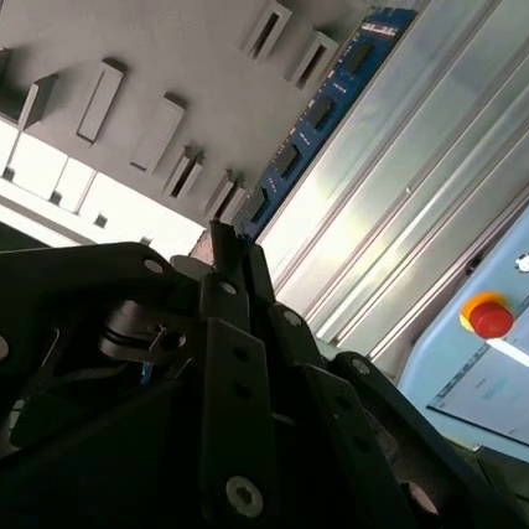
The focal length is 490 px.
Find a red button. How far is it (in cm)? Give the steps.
Position in the image: (489, 319)
Endpoints: (476, 306), (504, 334)
Apparent span = √((504 - 476)² + (334 - 306)²) = 40 px
Physical span ≈ 2.9 cm
Depth = focal length · physical span / apparent span = 490 · 2.9 / 40 = 35.5 cm
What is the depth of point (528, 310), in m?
0.395
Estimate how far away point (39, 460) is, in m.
0.063
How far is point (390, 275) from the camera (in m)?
0.418
